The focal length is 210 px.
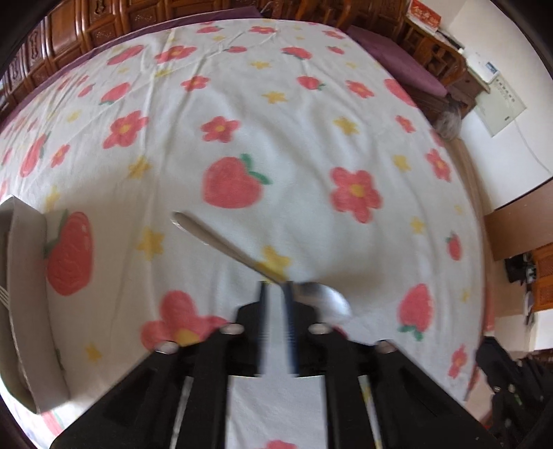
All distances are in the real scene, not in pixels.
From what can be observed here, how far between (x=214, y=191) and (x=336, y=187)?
0.335 ft

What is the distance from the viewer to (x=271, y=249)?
15.2cm

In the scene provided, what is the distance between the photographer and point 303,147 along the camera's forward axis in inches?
7.17

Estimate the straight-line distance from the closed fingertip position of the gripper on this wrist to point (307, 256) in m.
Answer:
0.039

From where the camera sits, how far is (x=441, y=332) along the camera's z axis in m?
0.154

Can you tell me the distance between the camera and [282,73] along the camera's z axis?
217 mm

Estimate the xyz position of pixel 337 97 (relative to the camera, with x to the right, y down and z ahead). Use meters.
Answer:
(0.076, -0.171, 0.216)

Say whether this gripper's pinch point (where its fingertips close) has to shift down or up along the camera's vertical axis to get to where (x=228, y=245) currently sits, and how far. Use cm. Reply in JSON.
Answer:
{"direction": "up", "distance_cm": 2.8}

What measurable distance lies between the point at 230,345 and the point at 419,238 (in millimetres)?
196

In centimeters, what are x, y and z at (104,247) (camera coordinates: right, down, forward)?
(-13.9, 1.0, 13.1)

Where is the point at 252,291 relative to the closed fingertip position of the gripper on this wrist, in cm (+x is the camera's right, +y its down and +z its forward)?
(-1.6, 0.4, 1.2)

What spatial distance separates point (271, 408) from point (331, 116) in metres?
0.279

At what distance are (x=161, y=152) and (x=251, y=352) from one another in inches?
6.91

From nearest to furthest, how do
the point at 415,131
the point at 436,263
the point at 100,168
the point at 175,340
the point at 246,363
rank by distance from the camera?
the point at 246,363, the point at 175,340, the point at 100,168, the point at 436,263, the point at 415,131

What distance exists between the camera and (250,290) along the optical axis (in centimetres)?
14.2

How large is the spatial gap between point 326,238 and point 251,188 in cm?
7.0

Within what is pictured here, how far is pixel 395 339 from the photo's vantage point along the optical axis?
14.6 centimetres

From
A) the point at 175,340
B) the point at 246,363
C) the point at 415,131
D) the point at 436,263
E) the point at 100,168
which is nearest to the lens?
the point at 246,363

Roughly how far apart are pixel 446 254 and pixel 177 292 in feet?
0.862

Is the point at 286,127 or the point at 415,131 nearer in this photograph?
the point at 286,127

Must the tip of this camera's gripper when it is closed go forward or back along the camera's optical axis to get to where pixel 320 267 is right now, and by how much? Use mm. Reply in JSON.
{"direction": "forward", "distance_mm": 24}

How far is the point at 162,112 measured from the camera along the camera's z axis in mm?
174

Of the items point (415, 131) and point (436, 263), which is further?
point (415, 131)

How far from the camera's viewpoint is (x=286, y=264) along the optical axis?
5.94 inches

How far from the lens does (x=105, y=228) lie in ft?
0.443

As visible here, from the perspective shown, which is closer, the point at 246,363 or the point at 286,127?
the point at 246,363

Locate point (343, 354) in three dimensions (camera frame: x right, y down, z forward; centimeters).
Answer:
(2.3, 4.0, 6.1)
